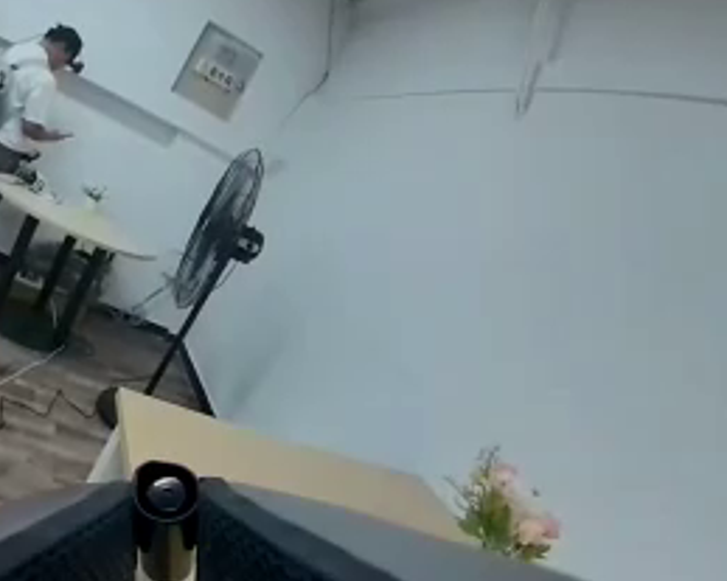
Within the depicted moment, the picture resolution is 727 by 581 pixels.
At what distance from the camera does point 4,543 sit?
5.3 centimetres

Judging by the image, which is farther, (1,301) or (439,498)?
(1,301)

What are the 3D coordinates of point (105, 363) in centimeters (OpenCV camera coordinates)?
(-142.8, 44.9, 209.3)

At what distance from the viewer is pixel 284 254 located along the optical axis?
252.0 cm

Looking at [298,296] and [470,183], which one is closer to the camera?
[470,183]

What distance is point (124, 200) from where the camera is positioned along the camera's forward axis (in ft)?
8.478

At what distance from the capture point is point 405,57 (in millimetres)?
2410

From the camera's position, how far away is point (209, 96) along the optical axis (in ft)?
8.855

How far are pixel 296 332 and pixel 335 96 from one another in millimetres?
1691

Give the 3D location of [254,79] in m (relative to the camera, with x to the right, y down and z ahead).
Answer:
(-0.697, -1.540, 2.847)

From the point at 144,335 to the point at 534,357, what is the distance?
2508 millimetres

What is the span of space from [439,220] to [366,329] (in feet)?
1.751

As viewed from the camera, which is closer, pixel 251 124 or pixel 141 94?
pixel 141 94

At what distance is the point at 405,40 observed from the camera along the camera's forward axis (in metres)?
2.458

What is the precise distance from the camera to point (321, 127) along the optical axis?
2815 millimetres

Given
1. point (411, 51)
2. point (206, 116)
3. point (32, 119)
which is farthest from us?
point (206, 116)

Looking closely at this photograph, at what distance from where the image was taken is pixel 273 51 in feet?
9.403

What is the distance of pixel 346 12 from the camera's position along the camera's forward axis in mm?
3092

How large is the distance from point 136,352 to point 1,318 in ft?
3.043

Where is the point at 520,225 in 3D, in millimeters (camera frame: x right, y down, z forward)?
(543, -212, 1547)

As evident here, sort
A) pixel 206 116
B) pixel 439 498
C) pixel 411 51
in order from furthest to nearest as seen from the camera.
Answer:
pixel 206 116, pixel 411 51, pixel 439 498

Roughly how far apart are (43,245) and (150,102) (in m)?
1.255

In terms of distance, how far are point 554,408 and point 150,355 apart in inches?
92.47
